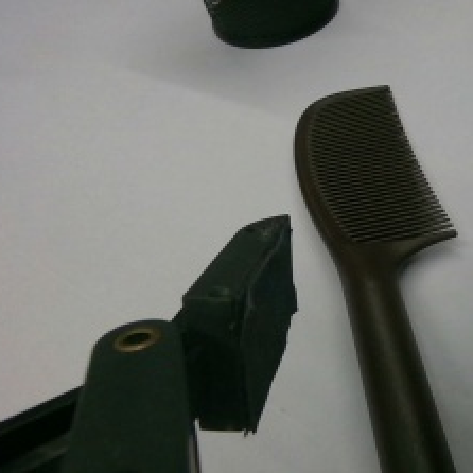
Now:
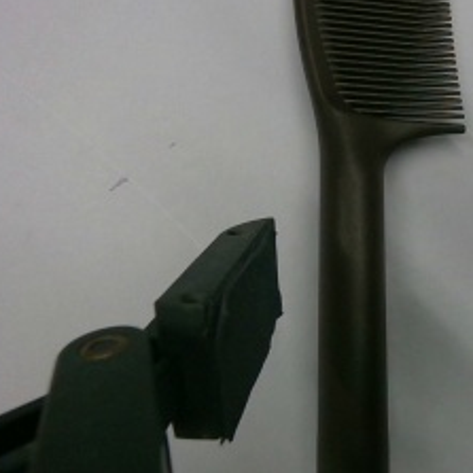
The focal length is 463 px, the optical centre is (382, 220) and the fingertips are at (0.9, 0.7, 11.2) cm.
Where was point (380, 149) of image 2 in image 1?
[390, 264]
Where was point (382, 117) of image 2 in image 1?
[385, 241]
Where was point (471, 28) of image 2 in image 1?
[441, 178]
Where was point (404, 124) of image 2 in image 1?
[404, 240]
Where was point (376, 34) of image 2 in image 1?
[365, 188]
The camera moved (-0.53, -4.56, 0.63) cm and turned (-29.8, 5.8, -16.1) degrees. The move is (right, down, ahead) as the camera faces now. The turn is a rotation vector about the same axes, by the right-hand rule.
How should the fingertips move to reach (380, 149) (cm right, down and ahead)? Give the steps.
In image 1: (390, 264)
Lens distortion: small
Without the rotation = (390, 264) rotated by (29.8, -5.8, 16.1) degrees = (364, 7)
Disparity in y = 7 - 149 = -142 px
Pixels from centre = 7 - 220 = -213 px
Depth = (focal length * move down - pixels from centre * move ahead) / disparity = (463 * (-4.56) - (-213) * 0.63) / (-142) = (-2111.28 - (-134.19)) / (-142) = -1977.09 / (-142) = 13.9 cm
Right of the camera = (x - centre x) * depth / focal length = (380 - 382) * 13.9 / 463 = -0.1 cm
Down from the camera = (y - centre y) * depth / focal length = (149 - 220) * 13.9 / 463 = -2.1 cm
From the fingertips = (right, down, depth) - fingertips = (-0.1, -2.1, 13.9) - (0.9, 0.7, 11.2) = (-1.0, -2.8, 2.7) cm
Between the fingers? no
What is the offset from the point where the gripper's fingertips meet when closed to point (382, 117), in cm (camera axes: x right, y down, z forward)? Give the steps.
In image 1: (385, 241)
Lens distortion: small
Without the rotation = (385, 241) rotated by (29.8, -5.8, 16.1) degrees = (366, -22)
Disparity in y = -22 - 117 = -139 px
Pixels from centre = -22 - 220 = -242 px
Depth = (focal length * move down - pixels from centre * move ahead) / disparity = (463 * (-4.56) - (-242) * 0.63) / (-139) = (-2111.28 - (-152.46)) / (-139) = -1958.82 / (-139) = 14.1 cm
Right of the camera = (x - centre x) * depth / focal length = (382 - 382) * 14.1 / 463 = 0.0 cm
Down from the camera = (y - centre y) * depth / focal length = (117 - 220) * 14.1 / 463 = -3.1 cm
From the fingertips = (right, down, depth) - fingertips = (0.0, -3.1, 14.1) - (0.9, 0.7, 11.2) = (-0.9, -3.8, 2.9) cm
Between the fingers? no
